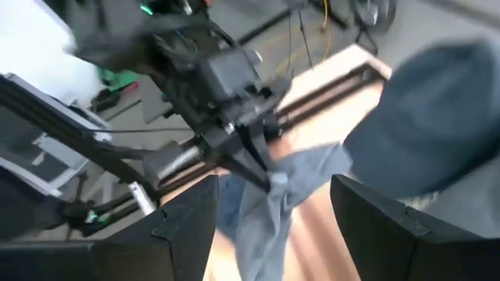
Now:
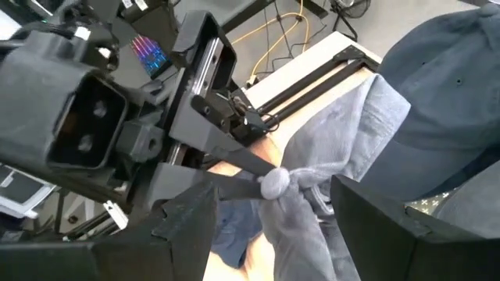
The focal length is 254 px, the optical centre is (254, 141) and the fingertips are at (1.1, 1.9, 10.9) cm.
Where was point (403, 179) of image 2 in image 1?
[397, 177]
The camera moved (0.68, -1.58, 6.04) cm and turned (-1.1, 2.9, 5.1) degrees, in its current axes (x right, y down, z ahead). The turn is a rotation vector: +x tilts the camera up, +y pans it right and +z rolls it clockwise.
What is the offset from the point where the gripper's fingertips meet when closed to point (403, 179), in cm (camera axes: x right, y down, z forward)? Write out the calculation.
In image 1: (397, 177)
Lens distortion: small
With the camera's turn undone = (397, 177) rotated by (1.1, -2.9, -5.1) degrees = (383, 159)
Disparity in x = 383 - 403 = -20 px
Pixels from centre = 383 - 254 = 129 px
Depth = (focal length * move right - pixels from centre * move ahead) / disparity = (254 * 0.68 - 129 * 6.04) / (-20) = (172.72 - 779.16) / (-20) = -606.44 / (-20) = 30.3 cm
Right of the camera = (x - centre x) * depth / focal length = (403 - 254) * 30.3 / 254 = 17.8 cm
Down from the camera = (y - centre y) * depth / focal length = (179 - 141) * 30.3 / 254 = 4.5 cm
Offset = (right, down, depth) - fingertips = (17.8, 4.5, 30.3) - (1.1, 1.9, 10.9) = (16.7, 2.6, 19.4) cm
Would the fingertips close on that exact spot? no
